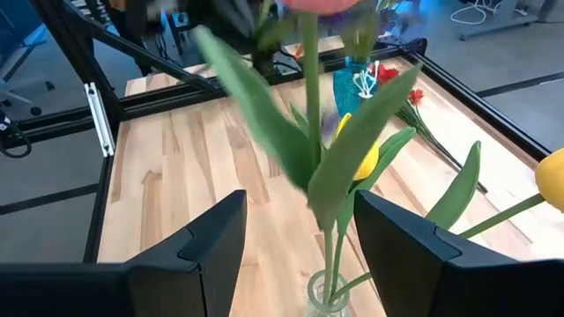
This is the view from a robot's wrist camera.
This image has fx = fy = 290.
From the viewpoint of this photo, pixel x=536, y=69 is 207.7 cm away.
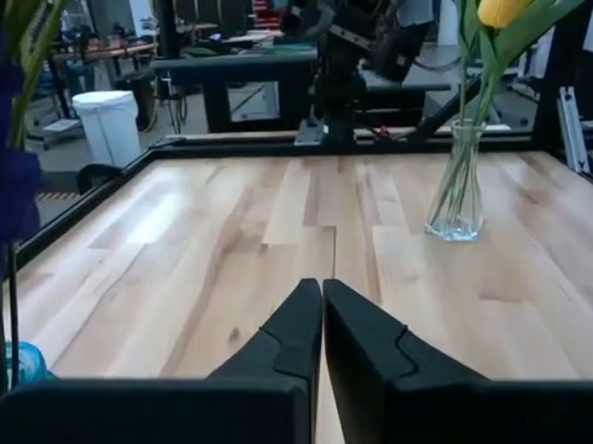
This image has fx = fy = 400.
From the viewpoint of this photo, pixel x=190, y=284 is 41.0 cm away.
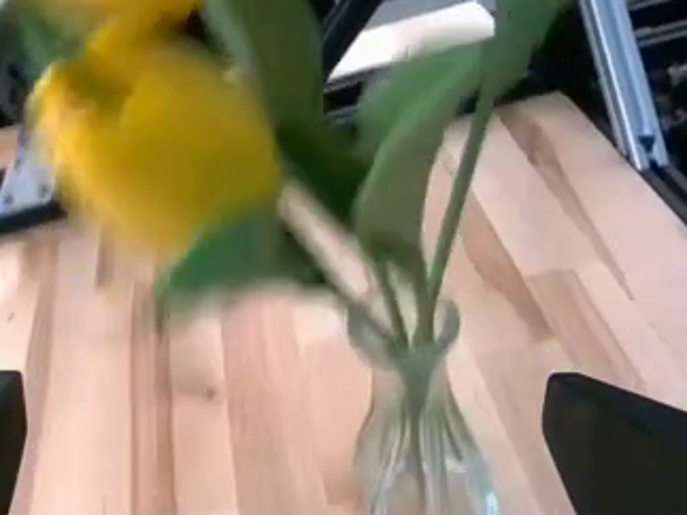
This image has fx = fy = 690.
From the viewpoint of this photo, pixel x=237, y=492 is 33.2 cm away.
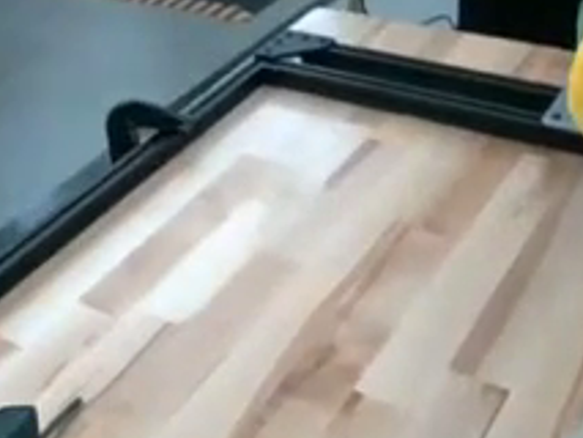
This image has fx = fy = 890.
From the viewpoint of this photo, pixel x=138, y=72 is 282.3 cm away.
